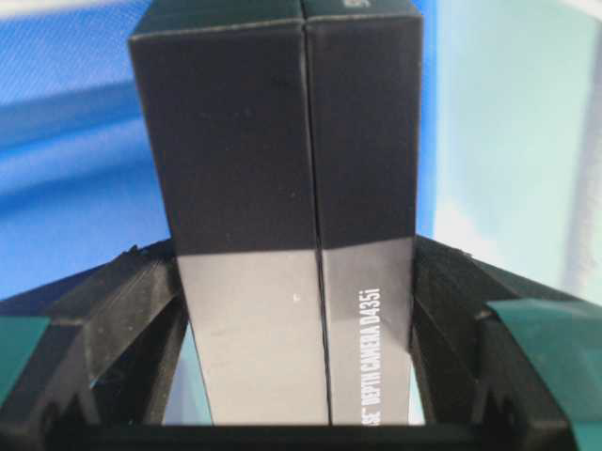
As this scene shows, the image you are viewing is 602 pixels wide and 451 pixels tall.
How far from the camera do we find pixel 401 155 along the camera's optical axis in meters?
0.12

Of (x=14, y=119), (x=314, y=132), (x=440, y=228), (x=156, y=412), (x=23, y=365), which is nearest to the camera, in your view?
(x=23, y=365)

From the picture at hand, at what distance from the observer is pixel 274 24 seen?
0.335 ft

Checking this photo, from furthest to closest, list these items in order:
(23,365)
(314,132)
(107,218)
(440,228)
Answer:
(440,228) > (107,218) > (314,132) > (23,365)

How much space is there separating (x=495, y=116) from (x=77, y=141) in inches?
6.45

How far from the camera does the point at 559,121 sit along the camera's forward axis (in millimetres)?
252

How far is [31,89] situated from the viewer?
205 mm

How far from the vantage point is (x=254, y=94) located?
0.11 m

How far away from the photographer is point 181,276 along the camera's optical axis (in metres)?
0.13

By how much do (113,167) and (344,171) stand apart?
13.2 cm

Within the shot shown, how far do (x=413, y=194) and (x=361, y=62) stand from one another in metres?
0.03

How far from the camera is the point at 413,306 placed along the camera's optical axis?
14.3 cm

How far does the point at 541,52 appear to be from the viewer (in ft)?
0.77

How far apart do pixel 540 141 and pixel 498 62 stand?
4.4cm

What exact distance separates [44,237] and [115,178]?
1.51 inches

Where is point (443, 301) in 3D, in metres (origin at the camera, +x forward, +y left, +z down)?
(0.120, -0.031, 0.016)

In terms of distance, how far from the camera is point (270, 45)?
103 mm

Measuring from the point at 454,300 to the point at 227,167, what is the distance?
0.05 meters

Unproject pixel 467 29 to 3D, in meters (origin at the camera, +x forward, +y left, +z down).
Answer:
(0.226, -0.066, -0.073)

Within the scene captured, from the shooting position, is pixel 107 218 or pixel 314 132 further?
pixel 107 218

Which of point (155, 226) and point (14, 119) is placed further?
point (155, 226)

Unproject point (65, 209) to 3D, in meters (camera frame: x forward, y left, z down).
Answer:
(0.230, 0.087, -0.004)

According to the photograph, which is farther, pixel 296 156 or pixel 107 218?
pixel 107 218
